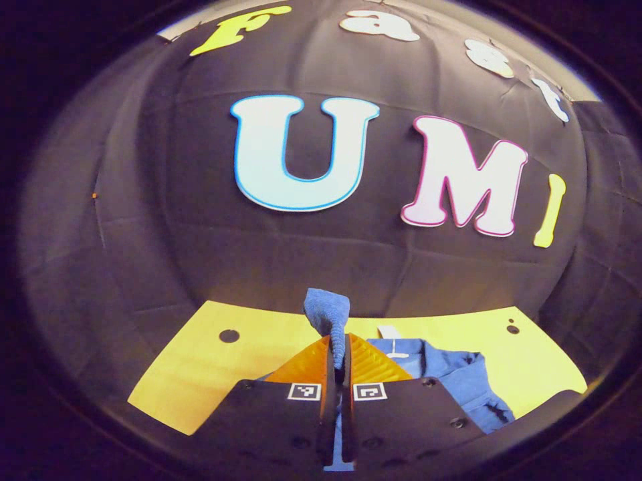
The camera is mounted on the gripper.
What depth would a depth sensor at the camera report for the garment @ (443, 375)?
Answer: Around 12.2 in.
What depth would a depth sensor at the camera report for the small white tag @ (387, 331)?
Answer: Around 19.8 in.
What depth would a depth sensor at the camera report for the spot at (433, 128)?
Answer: Around 15.0 in.
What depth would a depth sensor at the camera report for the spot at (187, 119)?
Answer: Around 15.3 in.
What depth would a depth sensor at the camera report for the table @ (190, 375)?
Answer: Around 11.9 in.
